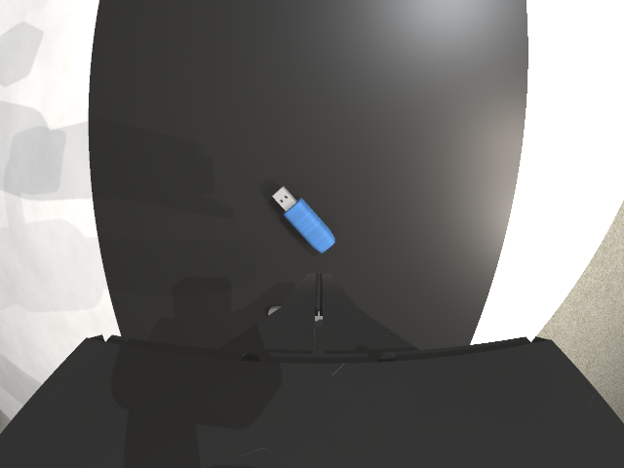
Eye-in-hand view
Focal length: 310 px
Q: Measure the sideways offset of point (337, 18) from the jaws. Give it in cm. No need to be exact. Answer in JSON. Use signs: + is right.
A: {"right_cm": 1}
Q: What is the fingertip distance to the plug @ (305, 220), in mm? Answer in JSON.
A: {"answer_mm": 43}
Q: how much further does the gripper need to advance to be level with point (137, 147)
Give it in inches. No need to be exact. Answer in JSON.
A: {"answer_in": 2}
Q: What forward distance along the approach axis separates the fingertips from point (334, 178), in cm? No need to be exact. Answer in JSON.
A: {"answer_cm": 5}
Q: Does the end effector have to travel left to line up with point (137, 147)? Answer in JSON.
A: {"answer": true}
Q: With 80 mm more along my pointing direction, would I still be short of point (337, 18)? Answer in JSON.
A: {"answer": false}
